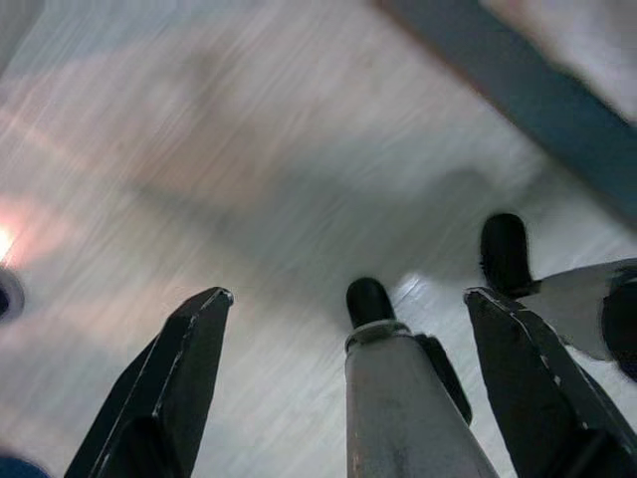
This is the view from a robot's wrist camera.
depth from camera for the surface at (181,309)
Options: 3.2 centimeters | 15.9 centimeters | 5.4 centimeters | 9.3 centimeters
9.3 centimeters
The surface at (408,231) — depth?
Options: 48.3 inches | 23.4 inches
23.4 inches
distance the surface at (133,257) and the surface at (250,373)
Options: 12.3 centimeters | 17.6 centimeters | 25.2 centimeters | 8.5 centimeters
25.2 centimeters
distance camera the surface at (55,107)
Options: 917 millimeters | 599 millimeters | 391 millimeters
599 millimeters
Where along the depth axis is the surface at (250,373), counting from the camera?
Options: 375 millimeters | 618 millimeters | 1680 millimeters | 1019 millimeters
618 millimeters
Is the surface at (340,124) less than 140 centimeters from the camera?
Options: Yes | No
Yes
